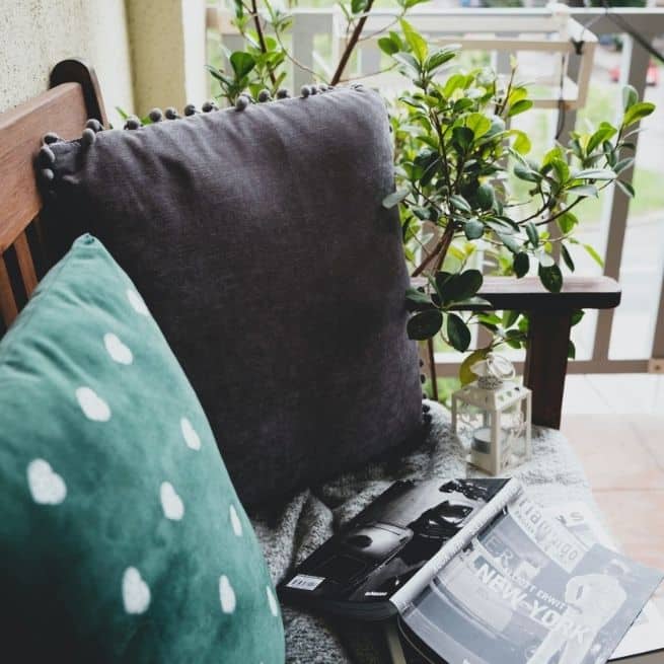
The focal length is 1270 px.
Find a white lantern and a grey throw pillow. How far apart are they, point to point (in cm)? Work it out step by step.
White lantern: at (494, 417), depth: about 159.9 cm
Grey throw pillow: at (267, 273), depth: about 145.5 cm
Difference across the image: about 32.9 cm
Depth difference = 159.9 - 145.5 = 14.4 cm
Total distance = sqrt(difference across the image^2 + depth difference^2) = sqrt(32.9^2 + 14.4^2) = 35.9 cm
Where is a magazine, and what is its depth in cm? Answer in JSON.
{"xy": [395, 546], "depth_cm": 139.6}
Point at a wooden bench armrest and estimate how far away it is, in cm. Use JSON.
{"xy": [545, 329], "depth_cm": 166.4}
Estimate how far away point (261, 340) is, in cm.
145.8
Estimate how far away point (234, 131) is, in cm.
146.6
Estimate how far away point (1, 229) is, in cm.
125.8
